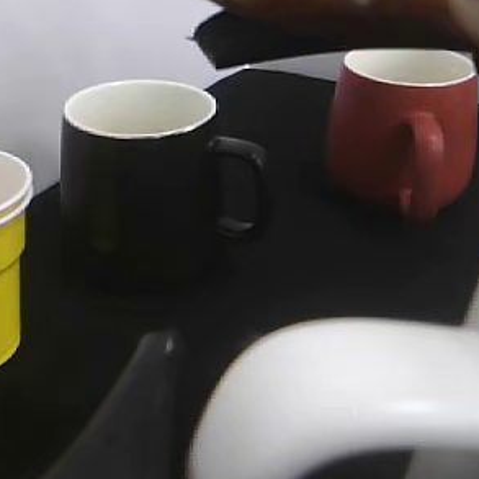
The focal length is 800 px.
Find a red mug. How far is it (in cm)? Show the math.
Position in the image: (402, 139)
Edge pixels: (331, 130), (476, 136)
Size in the image = √((476 − 331)² + (136 − 130)²) = 145 px
True size ≈ 8.9 cm
Depth = focal length × true size ÷ size in the image = 800 × 8.9 ÷ 145 = 49.1 cm
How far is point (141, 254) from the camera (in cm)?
41.3
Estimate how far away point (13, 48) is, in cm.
47.6
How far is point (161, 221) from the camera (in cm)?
41.0
